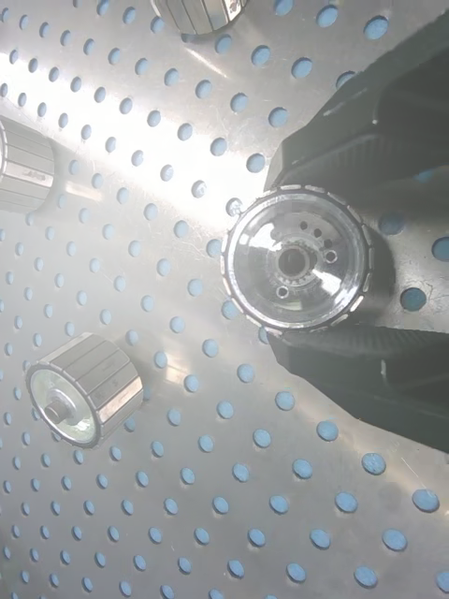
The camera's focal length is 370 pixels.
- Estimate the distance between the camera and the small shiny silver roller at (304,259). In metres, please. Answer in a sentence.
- Along the camera's viewing axis, the small shiny silver roller at (304,259) is 0.093 meters out.
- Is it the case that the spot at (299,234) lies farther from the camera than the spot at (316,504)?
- No.
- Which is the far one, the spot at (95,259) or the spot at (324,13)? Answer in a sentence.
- When the spot at (95,259) and the spot at (324,13) are compared by camera distance, the farther is the spot at (95,259).
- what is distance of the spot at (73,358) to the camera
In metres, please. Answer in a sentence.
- In this image, the depth of the spot at (73,358) is roughly 0.130 meters.
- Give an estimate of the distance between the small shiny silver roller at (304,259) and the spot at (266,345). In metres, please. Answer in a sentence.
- The actual distance between the small shiny silver roller at (304,259) and the spot at (266,345) is close to 0.038 meters.
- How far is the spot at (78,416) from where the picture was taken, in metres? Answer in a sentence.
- Measured from the camera, the spot at (78,416) is 0.130 meters away.
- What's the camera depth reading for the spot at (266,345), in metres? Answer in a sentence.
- The estimated depth of the spot at (266,345) from the camera is 0.121 meters.
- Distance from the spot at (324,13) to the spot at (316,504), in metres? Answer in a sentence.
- Measured point to point, the spot at (316,504) and the spot at (324,13) are 0.152 meters apart.
